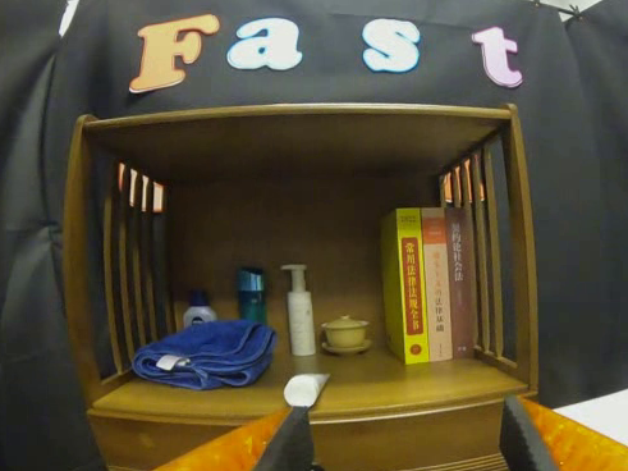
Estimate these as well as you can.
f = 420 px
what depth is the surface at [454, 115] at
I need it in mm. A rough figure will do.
575
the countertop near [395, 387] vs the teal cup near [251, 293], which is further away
teal cup
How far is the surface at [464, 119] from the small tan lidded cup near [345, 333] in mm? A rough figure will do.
471
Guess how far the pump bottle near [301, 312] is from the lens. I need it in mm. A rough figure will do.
781
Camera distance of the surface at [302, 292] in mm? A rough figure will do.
801
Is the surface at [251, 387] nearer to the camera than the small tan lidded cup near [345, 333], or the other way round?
surface at [251, 387]
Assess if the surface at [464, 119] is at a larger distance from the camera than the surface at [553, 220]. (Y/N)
N
